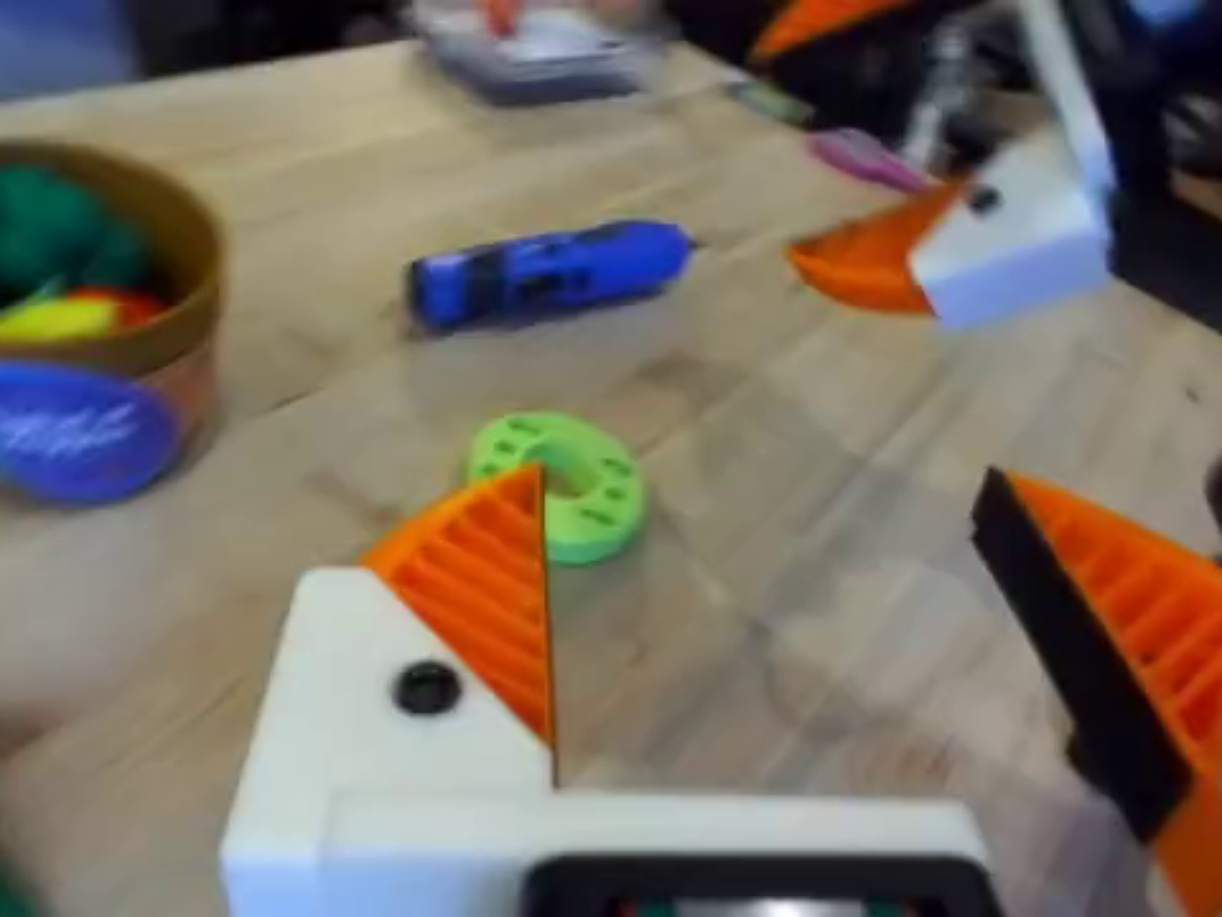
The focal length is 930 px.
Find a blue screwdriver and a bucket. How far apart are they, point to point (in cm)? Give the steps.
Blue screwdriver: pixel (530, 278), depth ≈ 53.9 cm
Bucket: pixel (64, 419), depth ≈ 33.8 cm
Difference in the image plane ≈ 19.0 cm
Depth difference = 53.9 - 33.8 = 20.1 cm
Straight-line distance = √(difference in the image plane² + depth difference²) = √(19.0² + 20.1²) = 27.7 cm
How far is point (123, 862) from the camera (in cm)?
29.6
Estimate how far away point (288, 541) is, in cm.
40.2
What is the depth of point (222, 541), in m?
0.393
